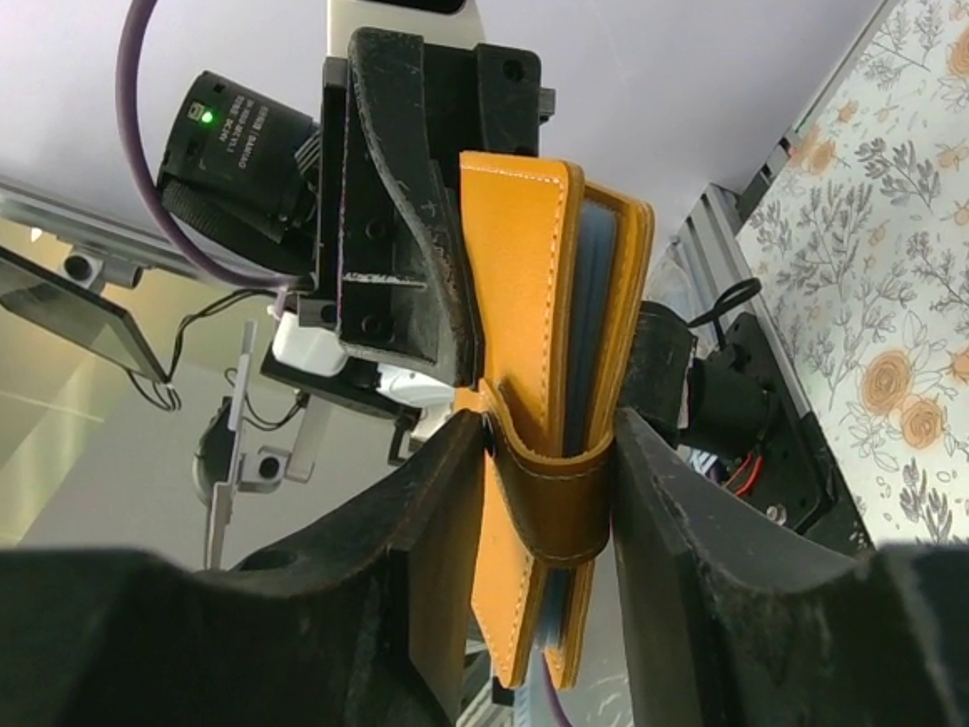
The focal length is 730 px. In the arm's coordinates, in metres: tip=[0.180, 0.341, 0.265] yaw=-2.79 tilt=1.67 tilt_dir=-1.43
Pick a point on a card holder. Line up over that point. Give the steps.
Card holder: at (525, 193)
Spot straight below the gripper: right of the image
Offset right in the image ≈ 0.038 m (as if seen from straight overhead; perspective puts the point's pixel left of the landing spot)
Offset up in the image ≈ 0.017 m
Image right, in the arm's axes = (cos(yaw), sin(yaw)) = (cos(-2.79), sin(-2.79)) = (-0.939, -0.344)
Image up, in the arm's axes = (-sin(yaw), cos(yaw)) = (0.344, -0.939)
Move = offset right * image right + offset up * image up = 0.038 * (-0.939, -0.344) + 0.017 * (0.344, -0.939) = (-0.030, -0.029) m
Target = tip + move = (0.180, 0.341) + (-0.030, -0.029) = (0.150, 0.312) m
Distance to move = sqrt((-0.030)^2 + (-0.029)^2) = 0.042 m
Lined up before the move (within 0.02 m)? 0.042 >= 0.02, so no
